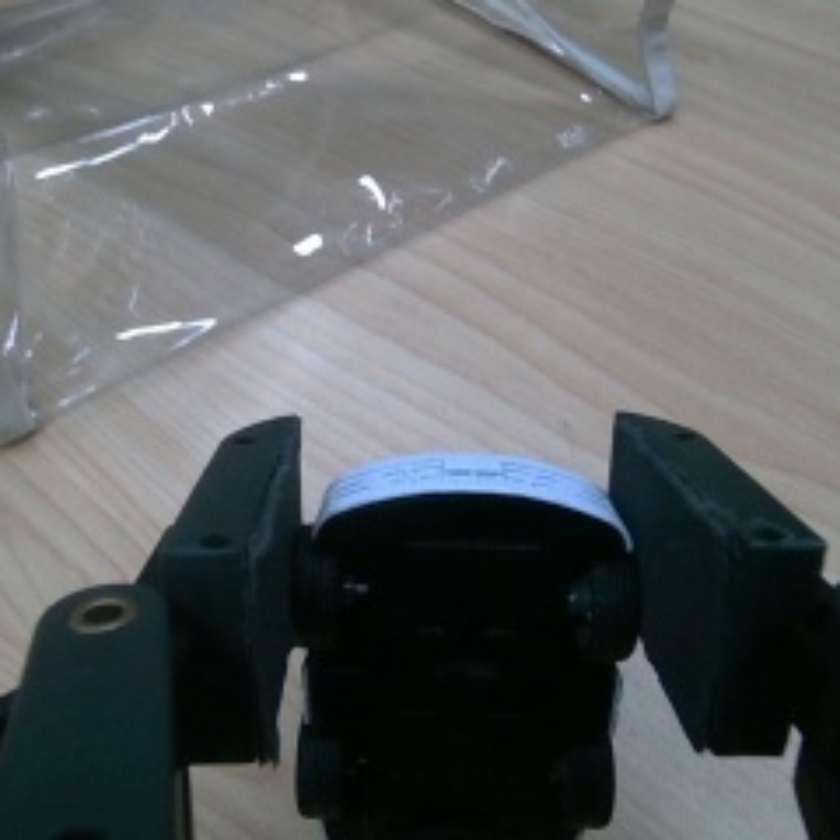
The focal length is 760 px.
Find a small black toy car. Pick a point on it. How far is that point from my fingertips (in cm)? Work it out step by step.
Where the fingertips would meet: at (454, 463), depth: about 11.2 cm
Small black toy car: at (460, 652), depth: about 8.7 cm
Ahead = object depth - fingertip depth = 8.7 - 11.2 = -2.5 cm
Right of the fingertips: about -0.1 cm
Down from the fingertips: about 2.0 cm
Straight-line distance = sqrt(ahead^2 + right^2 + down^2) = sqrt((-2.5)^2 + (-0.1)^2 + 2.0^2) = 3.2 cm
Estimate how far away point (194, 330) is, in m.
0.21
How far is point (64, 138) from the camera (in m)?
0.26
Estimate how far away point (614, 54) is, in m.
0.30
